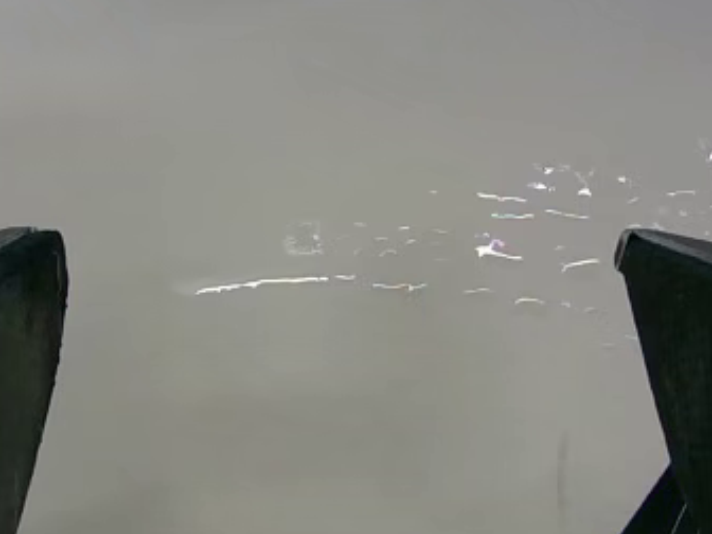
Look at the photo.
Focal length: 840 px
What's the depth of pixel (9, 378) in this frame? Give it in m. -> 0.076 m
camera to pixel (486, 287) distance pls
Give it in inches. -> 6.5 in
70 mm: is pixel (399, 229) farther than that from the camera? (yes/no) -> yes
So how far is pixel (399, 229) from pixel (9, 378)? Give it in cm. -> 10.5 cm
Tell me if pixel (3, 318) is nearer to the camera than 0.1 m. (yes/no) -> yes
